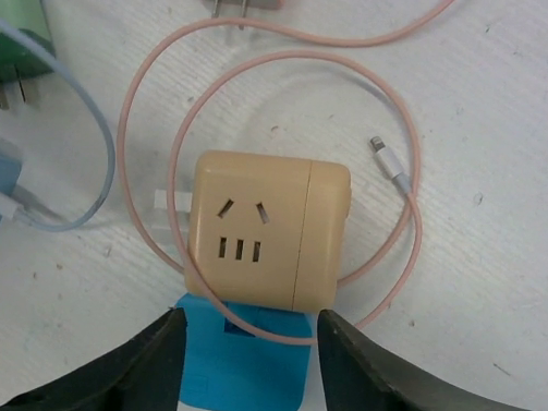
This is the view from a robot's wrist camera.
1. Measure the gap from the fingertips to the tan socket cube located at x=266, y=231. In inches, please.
1.3 inches.
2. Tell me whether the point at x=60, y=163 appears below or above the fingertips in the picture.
The point at x=60, y=163 appears above the fingertips in the picture.
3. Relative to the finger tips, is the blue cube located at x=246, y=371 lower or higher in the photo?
In the photo, the blue cube located at x=246, y=371 appears lower than the finger tips.
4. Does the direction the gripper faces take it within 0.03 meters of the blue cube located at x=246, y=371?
No
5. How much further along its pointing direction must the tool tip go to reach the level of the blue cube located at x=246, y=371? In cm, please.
0.6 centimeters in the pointing direction.
